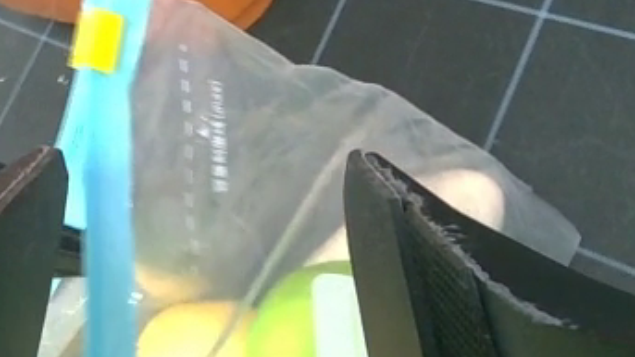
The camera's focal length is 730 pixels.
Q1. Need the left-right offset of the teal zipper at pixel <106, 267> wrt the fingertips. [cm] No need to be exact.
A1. About 2 centimetres left.

